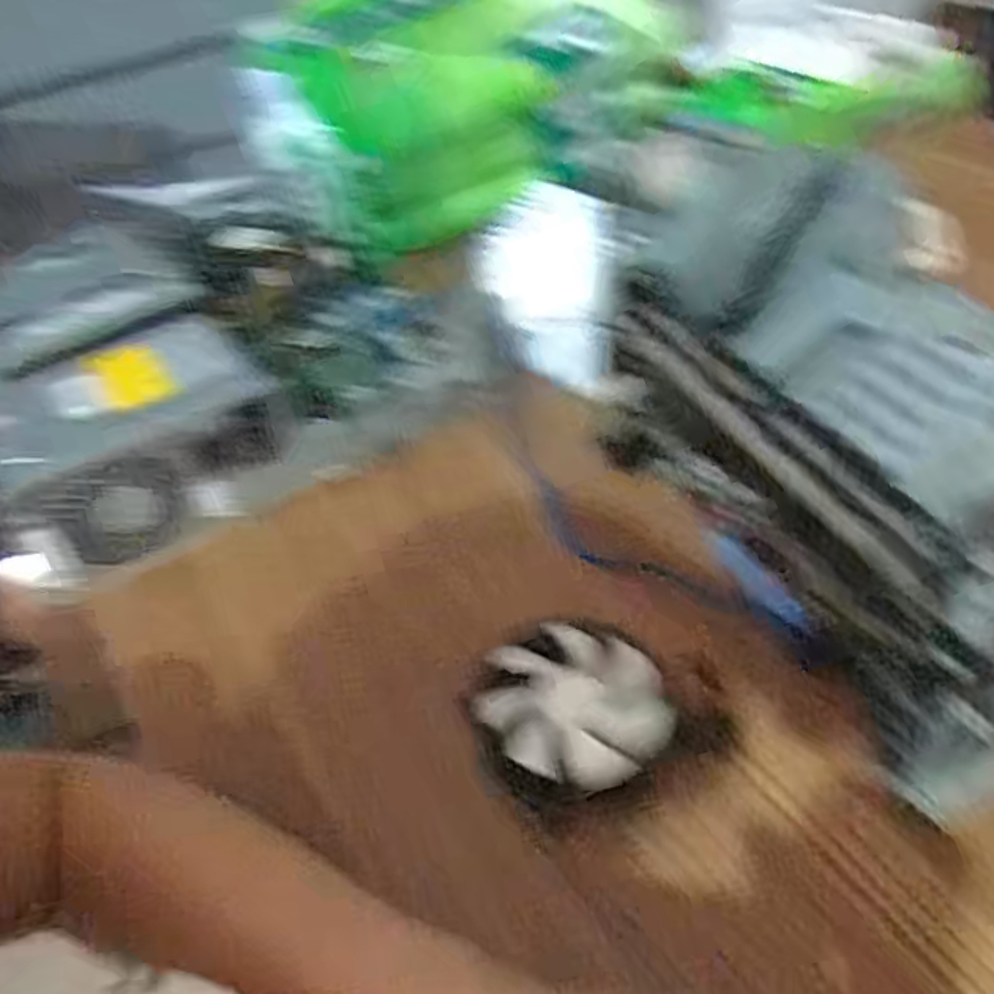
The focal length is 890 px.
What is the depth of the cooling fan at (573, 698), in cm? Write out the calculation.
Endpoints: (469, 708), (675, 708)
Physical size ≈ 10.0 cm
Apparent size = 675 - 469 = 206 px
Depth = focal length · physical size / apparent size = 890 · 10.0 / 206 = 43.2 cm
